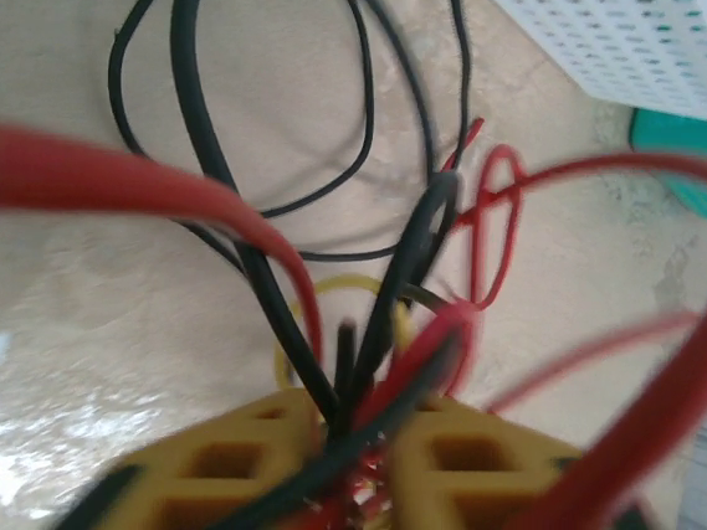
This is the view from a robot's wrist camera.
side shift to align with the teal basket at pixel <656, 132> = Right: 22.3 centimetres
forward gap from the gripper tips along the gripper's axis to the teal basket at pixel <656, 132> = 26.8 centimetres
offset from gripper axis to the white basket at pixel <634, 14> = Right: 11.0 centimetres, then up: 6.5 centimetres
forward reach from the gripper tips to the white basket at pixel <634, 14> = 13.0 centimetres
